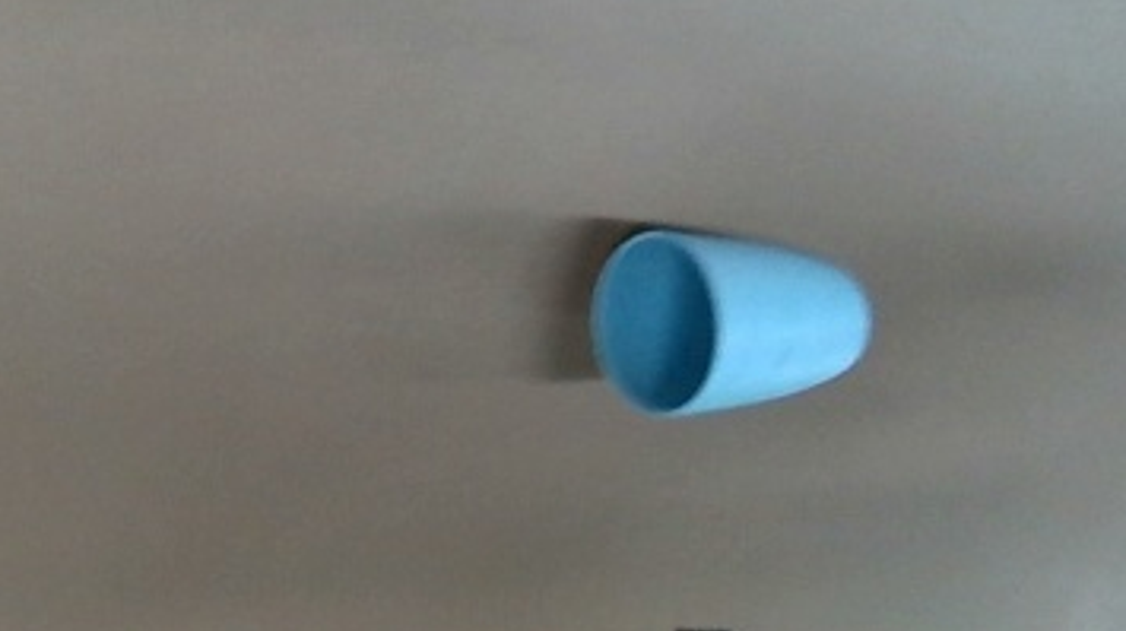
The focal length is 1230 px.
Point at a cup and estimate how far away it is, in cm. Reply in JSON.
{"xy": [727, 321], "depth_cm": 48.4}
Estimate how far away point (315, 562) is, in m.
0.534
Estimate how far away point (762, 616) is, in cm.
65.9
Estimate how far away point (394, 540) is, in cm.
54.7
